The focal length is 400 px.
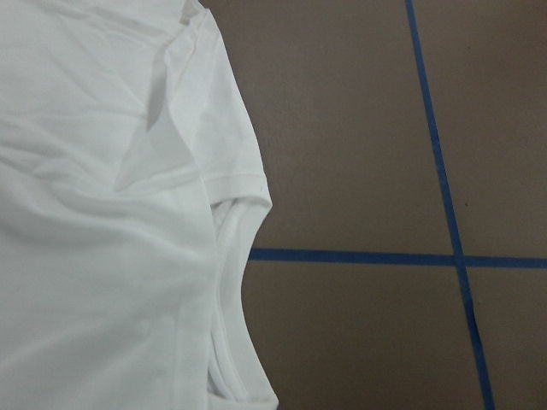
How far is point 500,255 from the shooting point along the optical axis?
1.244ft

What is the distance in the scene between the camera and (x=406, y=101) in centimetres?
42.1

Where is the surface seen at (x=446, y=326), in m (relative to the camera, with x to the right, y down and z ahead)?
(0.146, 0.105, 0.336)

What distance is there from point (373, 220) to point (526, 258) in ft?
0.548

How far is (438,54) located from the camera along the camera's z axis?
46.4 cm

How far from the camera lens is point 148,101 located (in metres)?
0.336

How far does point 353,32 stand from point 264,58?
11.9 cm

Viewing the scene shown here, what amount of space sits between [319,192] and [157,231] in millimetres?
142

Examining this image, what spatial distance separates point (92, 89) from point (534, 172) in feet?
1.489

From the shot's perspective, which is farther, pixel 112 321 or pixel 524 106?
pixel 524 106

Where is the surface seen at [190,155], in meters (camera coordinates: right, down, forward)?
(-0.069, -0.039, 0.324)

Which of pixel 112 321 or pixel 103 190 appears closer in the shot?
pixel 112 321

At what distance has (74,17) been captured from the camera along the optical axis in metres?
0.342

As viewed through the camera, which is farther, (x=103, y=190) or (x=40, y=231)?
(x=103, y=190)

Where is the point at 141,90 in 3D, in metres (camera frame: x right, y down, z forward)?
(-0.114, -0.097, 0.337)

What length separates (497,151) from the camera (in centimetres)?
43.1

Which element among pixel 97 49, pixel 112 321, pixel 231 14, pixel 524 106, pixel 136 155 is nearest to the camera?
pixel 112 321

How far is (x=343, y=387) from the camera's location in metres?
0.294

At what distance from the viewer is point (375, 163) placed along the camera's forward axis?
0.379m

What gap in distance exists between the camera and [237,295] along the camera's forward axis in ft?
0.961

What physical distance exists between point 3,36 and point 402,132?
367mm

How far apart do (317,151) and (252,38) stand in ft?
0.444

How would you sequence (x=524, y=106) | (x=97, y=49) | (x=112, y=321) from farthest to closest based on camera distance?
(x=524, y=106) > (x=97, y=49) > (x=112, y=321)
